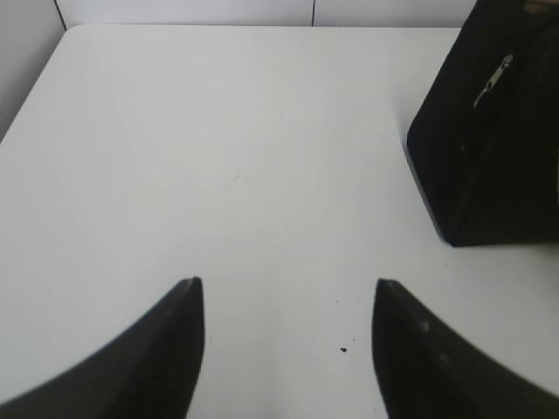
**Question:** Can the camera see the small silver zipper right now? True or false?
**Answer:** true

